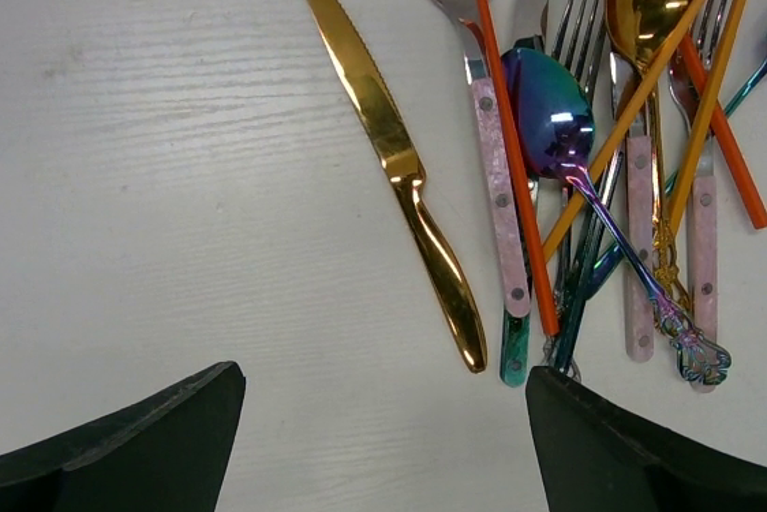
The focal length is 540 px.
Which sideways error, left or right from the camera's view, does the iridescent spoon @ column 550, row 107 have when the gripper is the reference?
Options: right | left
right
Reading the photo as a north-up map, which of the gold spoon @ column 644, row 6 or the iridescent spoon @ column 550, row 107 would you reach first when walking in from its southern edge?
Options: the iridescent spoon | the gold spoon
the iridescent spoon
Is the claim 'the iridescent spoon @ column 550, row 107 is not on the left side of the photo' correct?
Options: yes | no
yes
